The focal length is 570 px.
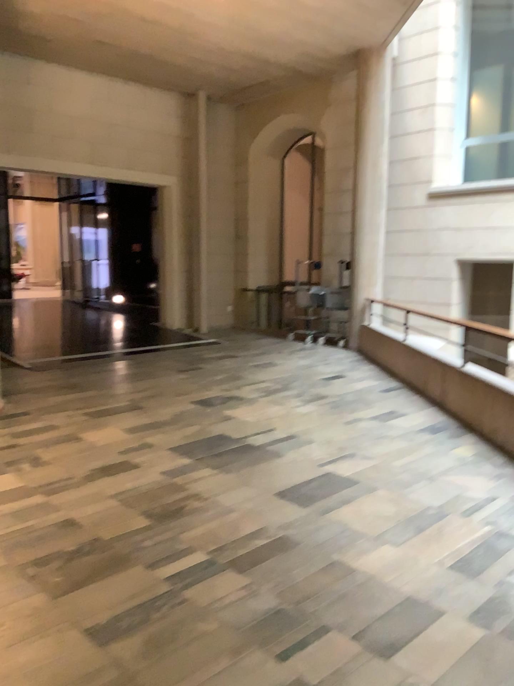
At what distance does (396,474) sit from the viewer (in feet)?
13.4

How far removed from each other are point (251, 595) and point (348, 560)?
0.58 meters

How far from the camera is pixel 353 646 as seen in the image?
7.43ft

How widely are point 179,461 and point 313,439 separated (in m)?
1.17

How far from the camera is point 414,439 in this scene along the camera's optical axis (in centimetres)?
483

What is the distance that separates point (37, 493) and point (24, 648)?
1.54 metres

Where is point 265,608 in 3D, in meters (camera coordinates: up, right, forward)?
(-1.17, 0.03, 2.51)

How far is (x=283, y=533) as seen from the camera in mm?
3209

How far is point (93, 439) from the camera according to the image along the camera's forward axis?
4.71 meters

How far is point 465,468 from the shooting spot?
4.20m

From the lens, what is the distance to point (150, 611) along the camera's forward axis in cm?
248

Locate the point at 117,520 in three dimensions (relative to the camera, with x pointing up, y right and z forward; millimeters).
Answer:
(-1045, -820, 3338)

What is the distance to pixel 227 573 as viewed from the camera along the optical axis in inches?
110

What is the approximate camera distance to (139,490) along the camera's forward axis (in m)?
3.75

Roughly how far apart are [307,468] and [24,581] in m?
2.09

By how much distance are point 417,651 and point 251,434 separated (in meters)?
2.77

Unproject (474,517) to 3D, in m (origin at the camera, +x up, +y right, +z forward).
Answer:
(-1.05, 1.29, 3.41)
